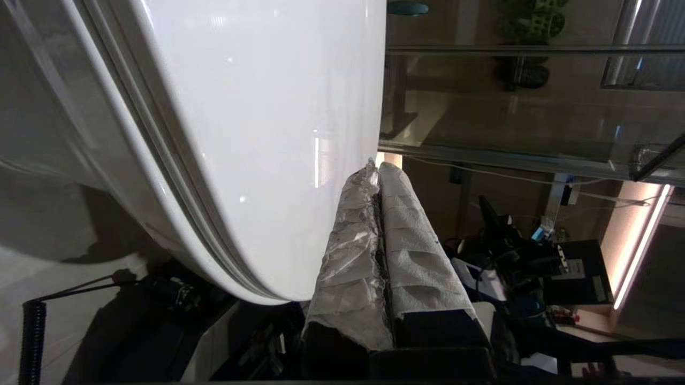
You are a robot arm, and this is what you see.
The nearer to the camera, of the spot at (190, 244) and the spot at (632, 203), is the spot at (190, 244).
The nearer to the camera, of the spot at (223, 175) and the spot at (528, 181), is the spot at (223, 175).
The nearer to the camera, of the spot at (183, 201) and the spot at (160, 340), is the spot at (183, 201).
The spot at (362, 94) has a depth from the camera of 44.5 centimeters.
Taking depth into account, the spot at (183, 201) and the spot at (160, 340) are 40.2 centimeters apart.
